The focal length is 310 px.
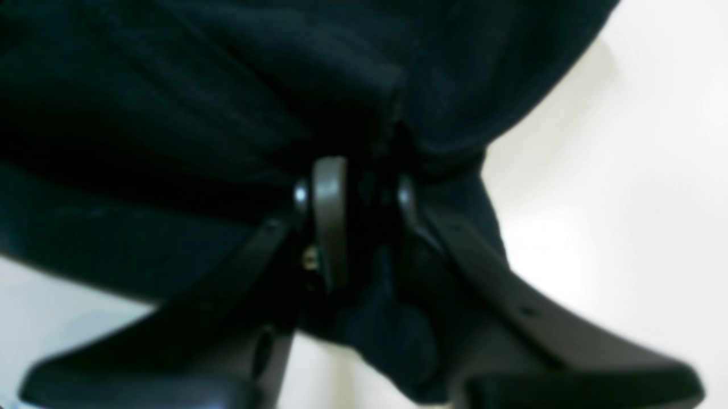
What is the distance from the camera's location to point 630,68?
12.7 centimetres

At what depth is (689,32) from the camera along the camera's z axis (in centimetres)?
12.7

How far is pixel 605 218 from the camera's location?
0.127 metres

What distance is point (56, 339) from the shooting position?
0.382 feet

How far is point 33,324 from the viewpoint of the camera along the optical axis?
116 mm

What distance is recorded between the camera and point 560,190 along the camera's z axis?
0.412 feet

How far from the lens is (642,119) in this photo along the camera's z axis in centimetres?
12.7

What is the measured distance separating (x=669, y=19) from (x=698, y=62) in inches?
0.86

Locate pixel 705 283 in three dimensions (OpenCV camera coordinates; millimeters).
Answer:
(145, 34, 130)

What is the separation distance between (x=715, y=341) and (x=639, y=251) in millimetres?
56

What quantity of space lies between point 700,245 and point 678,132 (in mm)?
49

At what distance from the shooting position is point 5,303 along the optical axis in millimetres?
115

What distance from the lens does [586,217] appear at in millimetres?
126

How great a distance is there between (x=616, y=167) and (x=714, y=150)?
45mm

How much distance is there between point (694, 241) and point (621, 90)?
71 mm

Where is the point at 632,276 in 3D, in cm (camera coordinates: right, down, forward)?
(11.1, 3.0, 12.8)

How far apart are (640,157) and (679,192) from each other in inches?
0.90

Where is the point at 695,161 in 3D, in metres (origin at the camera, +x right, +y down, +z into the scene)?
(0.139, -0.018, 0.128)
